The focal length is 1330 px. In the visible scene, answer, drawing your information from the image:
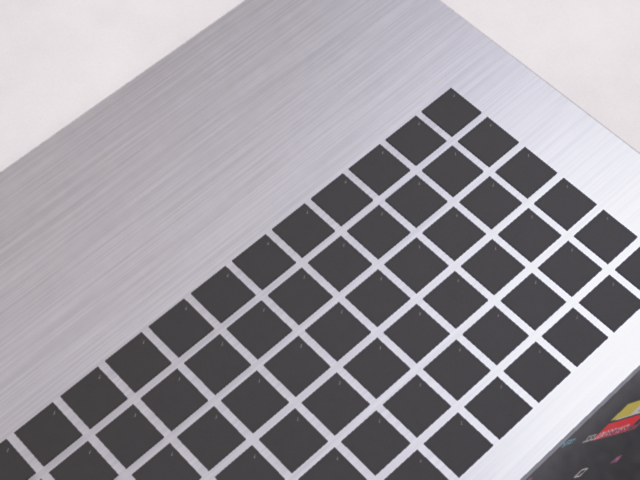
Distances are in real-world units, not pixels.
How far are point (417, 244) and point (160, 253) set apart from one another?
91 millimetres

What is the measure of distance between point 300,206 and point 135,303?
69 mm

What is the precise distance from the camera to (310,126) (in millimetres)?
501

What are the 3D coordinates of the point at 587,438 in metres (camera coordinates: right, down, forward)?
(0.081, 0.060, 0.404)

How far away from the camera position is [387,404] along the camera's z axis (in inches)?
17.34

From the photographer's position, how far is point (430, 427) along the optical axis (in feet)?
1.434

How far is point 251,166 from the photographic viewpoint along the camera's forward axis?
1.614 ft

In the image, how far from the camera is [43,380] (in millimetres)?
448

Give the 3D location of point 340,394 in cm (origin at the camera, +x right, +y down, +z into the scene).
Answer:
(0.7, 5.1, 44.3)

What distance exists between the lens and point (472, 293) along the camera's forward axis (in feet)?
1.515

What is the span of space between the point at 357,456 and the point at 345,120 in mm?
135

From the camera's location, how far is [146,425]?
438 mm

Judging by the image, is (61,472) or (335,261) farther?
(335,261)

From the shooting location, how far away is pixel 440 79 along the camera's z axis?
1.679 ft

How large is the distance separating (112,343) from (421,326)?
10.6 centimetres

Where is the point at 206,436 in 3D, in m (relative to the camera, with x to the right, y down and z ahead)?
(-0.037, 0.064, 0.436)

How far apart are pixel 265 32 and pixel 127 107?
0.063 meters

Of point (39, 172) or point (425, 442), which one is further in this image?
point (39, 172)

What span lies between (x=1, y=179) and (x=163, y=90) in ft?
0.230

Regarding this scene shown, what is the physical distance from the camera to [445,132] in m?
0.499

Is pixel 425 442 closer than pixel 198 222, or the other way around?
pixel 425 442
